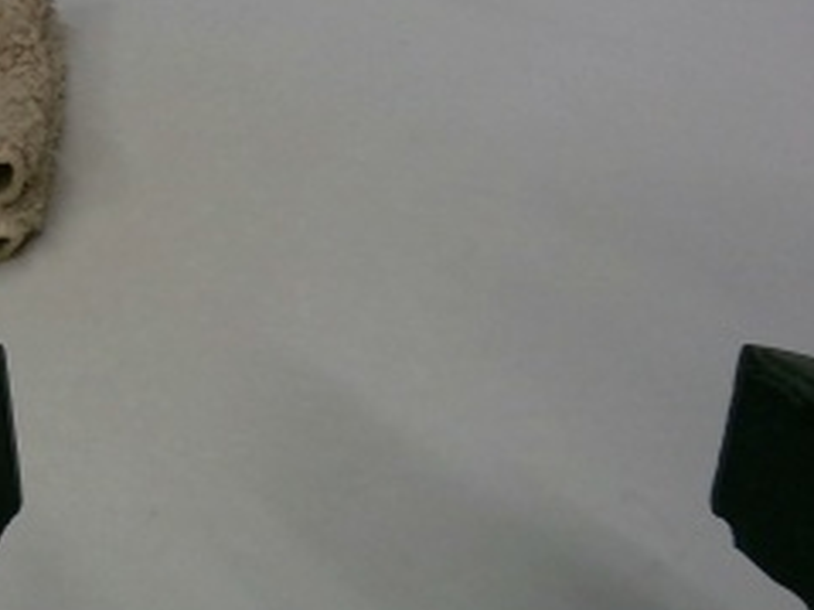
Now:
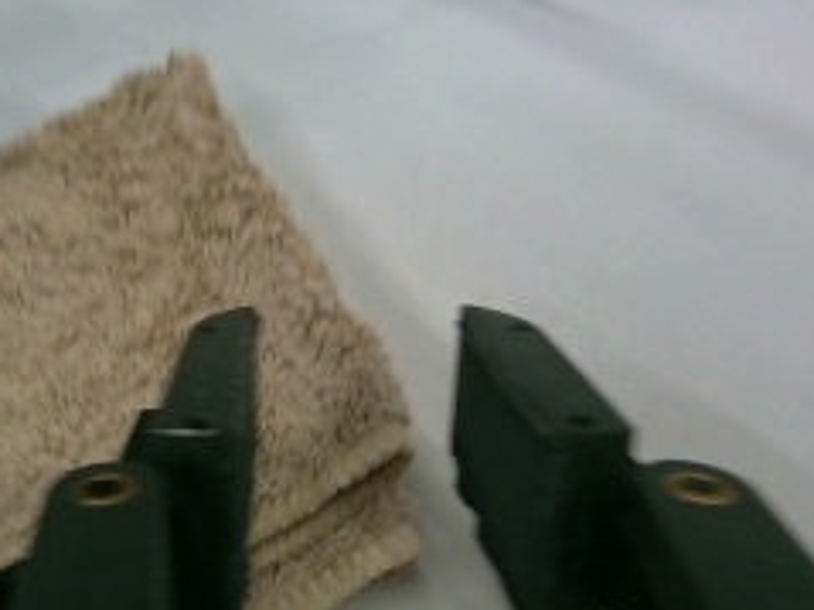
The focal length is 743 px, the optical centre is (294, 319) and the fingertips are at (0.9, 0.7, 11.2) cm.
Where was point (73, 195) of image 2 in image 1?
out of view
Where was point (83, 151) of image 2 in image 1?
out of view
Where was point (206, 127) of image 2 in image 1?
[14, 4]
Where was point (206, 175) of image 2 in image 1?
[3, 32]
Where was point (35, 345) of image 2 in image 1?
out of view
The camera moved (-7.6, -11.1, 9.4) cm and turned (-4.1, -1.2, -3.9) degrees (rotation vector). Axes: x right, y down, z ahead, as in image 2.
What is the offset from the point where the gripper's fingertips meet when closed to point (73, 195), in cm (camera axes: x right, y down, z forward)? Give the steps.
In image 1: out of view, so can't triangulate
Depth ≈ 16.8 cm
Right of the camera = (x - centre x) × depth / focal length = (73 - 294) × 16.8 / 743 = -5.0 cm
Down from the camera = (y - centre y) × depth / focal length = (195 - 319) × 16.8 / 743 = -2.8 cm
Offset = (right, down, depth) - fingertips = (-5.0, -2.8, 16.8) - (0.9, 0.7, 11.2) = (-5.9, -3.5, 5.6) cm
Between the fingers? no
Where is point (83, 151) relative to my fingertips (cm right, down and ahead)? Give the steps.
In image 1: out of view, so can't triangulate
Depth ≈ 17.5 cm
Right of the camera = (x - centre x) × depth / focal length = (83 - 294) × 17.5 / 743 = -5.0 cm
Down from the camera = (y - centre y) × depth / focal length = (151 - 319) × 17.5 / 743 = -4.0 cm
Offset = (right, down, depth) - fingertips = (-5.0, -4.0, 17.5) - (0.9, 0.7, 11.2) = (-5.9, -4.7, 6.3) cm
Between the fingers? no
